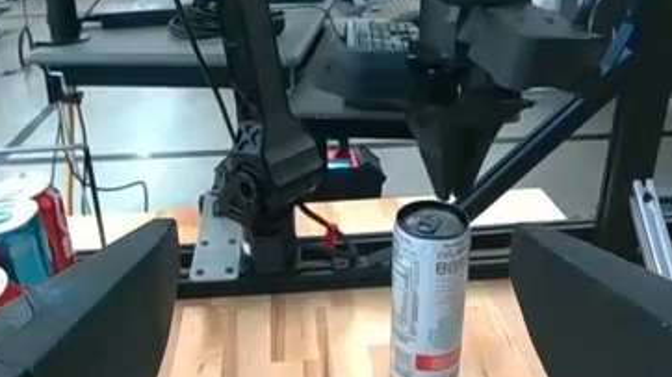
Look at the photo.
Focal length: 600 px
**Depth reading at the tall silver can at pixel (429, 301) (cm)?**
45.9 centimetres

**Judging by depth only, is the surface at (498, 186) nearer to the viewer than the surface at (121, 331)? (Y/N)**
N

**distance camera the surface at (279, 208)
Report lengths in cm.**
58.5 centimetres

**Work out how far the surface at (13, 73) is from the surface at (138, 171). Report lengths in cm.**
196.7 centimetres

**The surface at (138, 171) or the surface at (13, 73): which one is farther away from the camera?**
The surface at (13, 73)

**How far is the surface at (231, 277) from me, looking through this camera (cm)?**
61.4 centimetres

